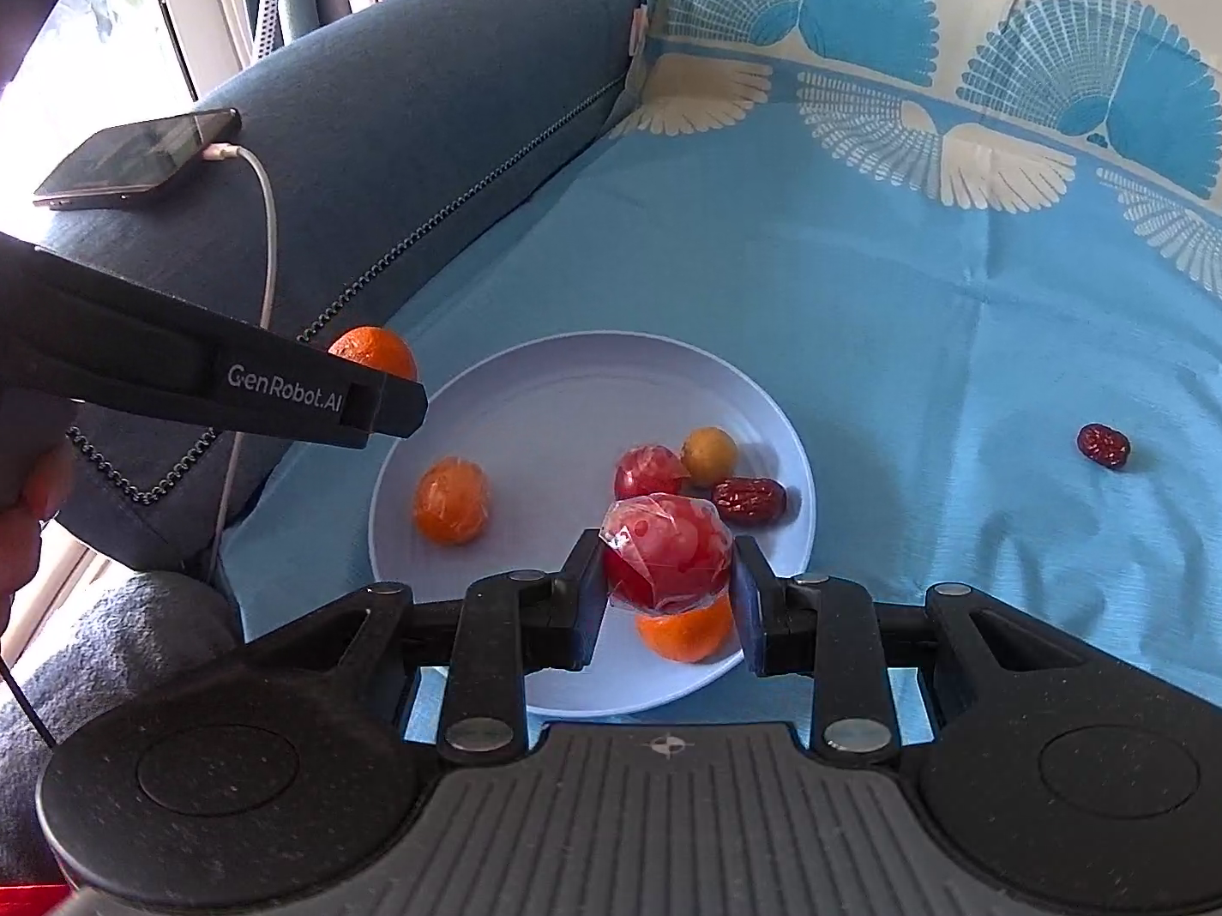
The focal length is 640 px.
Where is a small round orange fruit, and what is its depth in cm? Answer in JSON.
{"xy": [454, 491], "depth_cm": 27.2}
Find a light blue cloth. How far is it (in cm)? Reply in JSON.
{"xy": [935, 347], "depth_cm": 36.3}
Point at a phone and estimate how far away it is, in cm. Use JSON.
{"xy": [149, 165], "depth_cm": 23.9}
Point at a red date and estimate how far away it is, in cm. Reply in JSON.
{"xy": [744, 503], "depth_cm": 27.7}
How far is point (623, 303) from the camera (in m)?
0.389
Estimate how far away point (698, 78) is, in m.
0.581
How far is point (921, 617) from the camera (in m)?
0.090
